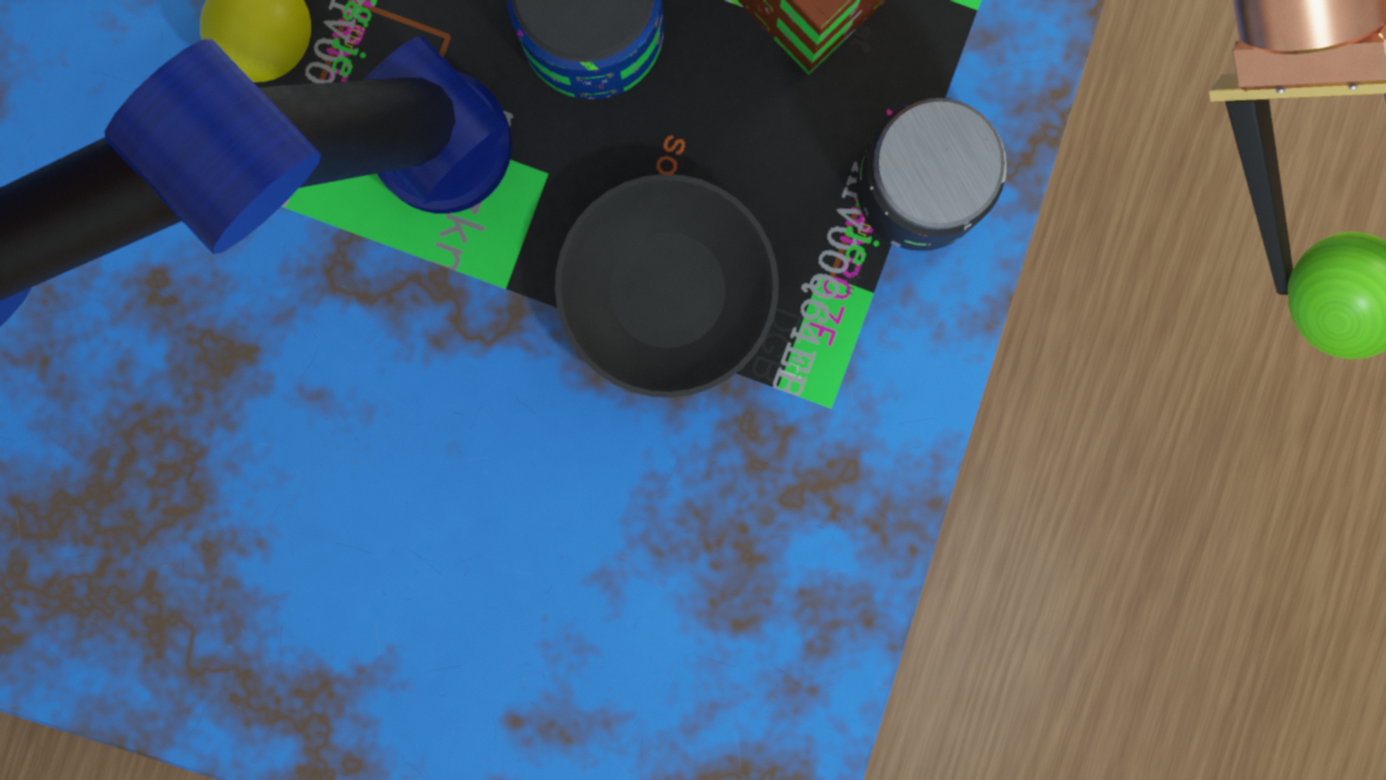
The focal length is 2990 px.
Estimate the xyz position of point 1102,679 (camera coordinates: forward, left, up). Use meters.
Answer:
(2.308, -0.316, -0.223)

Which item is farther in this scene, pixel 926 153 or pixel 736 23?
pixel 736 23

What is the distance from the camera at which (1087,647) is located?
2308mm

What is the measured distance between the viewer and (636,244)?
1563 millimetres

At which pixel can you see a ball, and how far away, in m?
(258, 34), 1.515 m

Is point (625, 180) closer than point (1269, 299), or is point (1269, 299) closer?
point (625, 180)

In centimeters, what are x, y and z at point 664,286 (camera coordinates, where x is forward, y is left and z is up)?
(156.2, 1.5, 5.4)

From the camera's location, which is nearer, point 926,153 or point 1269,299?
point 926,153

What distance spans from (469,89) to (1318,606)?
1090 millimetres

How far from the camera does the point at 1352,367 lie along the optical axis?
2.314m

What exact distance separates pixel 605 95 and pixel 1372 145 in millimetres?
956

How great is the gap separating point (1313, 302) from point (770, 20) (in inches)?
12.36

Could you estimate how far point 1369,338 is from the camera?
1.406 metres

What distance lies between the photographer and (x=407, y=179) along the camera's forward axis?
1.443 meters

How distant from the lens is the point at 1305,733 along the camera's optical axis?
7.567ft

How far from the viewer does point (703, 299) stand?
5.125 feet

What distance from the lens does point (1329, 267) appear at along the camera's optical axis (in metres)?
1.405

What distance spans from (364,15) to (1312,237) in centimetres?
99.4
